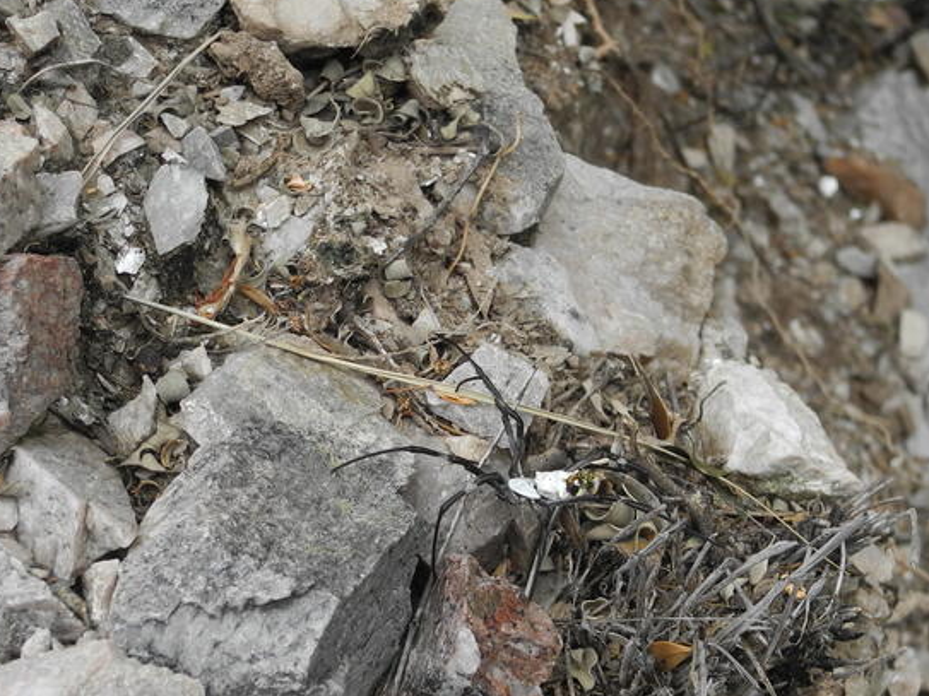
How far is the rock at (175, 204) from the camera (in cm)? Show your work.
Edge pixels: (175, 162), (175, 253)
Actual span ~ 4.3 cm
Span in the image = 253 - 162 = 91 px
Focal length ~ 1420 px
Depth = focal length * actual span / span in the image = 1420 * 4.3 / 91 = 67.1 cm
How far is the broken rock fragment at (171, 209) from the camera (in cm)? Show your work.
Edge pixels: (175, 162), (175, 253)
Actual span ~ 4.3 cm
Span in the image = 253 - 162 = 91 px
Depth = focal length * actual span / span in the image = 1420 * 4.3 / 91 = 67.1 cm
